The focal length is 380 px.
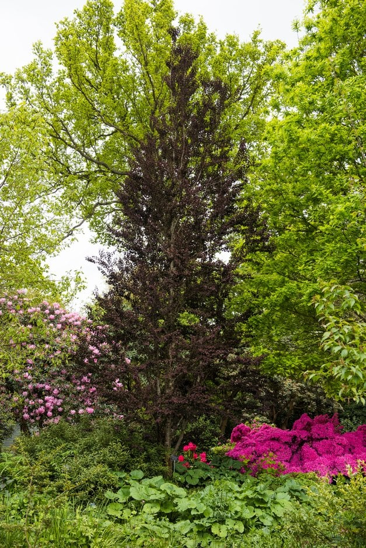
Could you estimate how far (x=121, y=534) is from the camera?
362 centimetres

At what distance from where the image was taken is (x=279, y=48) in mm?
13633

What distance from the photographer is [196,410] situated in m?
6.18

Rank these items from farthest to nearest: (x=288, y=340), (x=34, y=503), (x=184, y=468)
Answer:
(x=288, y=340) > (x=184, y=468) > (x=34, y=503)

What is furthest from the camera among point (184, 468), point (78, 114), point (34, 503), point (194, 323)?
point (78, 114)

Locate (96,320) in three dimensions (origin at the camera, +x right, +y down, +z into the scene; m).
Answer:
(-1.50, 0.82, 6.64)

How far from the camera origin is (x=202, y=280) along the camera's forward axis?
664 cm

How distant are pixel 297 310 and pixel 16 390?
7.36 metres

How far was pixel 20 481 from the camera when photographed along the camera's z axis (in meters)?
5.05

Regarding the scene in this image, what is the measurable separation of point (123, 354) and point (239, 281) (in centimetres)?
356

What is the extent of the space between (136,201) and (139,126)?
8443 millimetres

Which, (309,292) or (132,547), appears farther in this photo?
(309,292)

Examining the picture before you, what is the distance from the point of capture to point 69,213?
14.3m

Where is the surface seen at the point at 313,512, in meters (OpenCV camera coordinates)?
(1.28, 2.34, 3.75)

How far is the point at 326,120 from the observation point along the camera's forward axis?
756cm

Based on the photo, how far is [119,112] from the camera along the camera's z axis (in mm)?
14023

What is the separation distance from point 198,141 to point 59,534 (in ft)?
22.2

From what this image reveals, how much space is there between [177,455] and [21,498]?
8.92 feet

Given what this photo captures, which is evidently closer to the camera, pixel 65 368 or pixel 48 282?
pixel 48 282

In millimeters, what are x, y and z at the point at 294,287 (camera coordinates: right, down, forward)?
(2184, 257, 7480)

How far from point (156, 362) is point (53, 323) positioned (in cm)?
535

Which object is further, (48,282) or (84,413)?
(84,413)

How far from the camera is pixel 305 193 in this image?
8.06 meters
